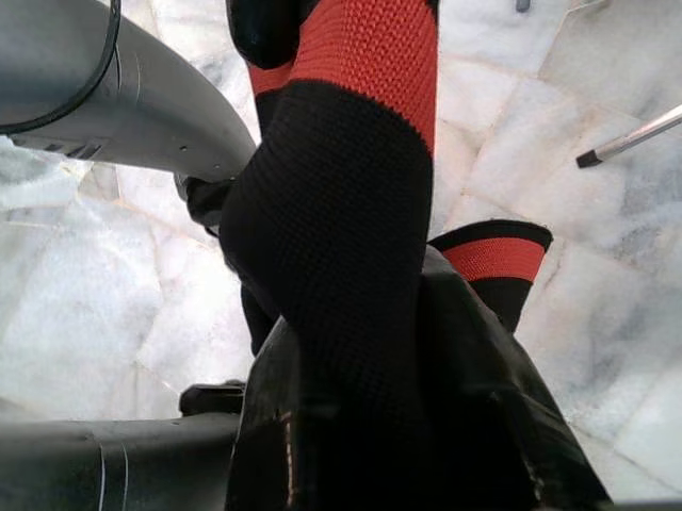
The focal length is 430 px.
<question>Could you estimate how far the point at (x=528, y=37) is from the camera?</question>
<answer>about 0.863 m</answer>
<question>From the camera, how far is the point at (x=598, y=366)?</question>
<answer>about 0.704 m</answer>
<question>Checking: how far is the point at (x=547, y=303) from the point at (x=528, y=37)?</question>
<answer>about 0.536 m</answer>
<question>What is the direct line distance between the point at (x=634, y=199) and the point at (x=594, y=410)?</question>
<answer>about 0.375 m</answer>
